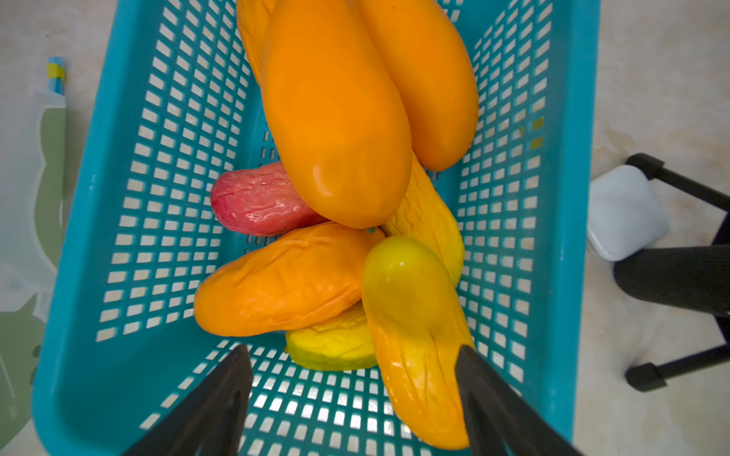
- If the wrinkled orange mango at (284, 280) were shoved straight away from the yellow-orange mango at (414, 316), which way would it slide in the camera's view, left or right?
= left
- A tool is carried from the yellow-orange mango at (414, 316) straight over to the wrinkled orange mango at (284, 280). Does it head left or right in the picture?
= left
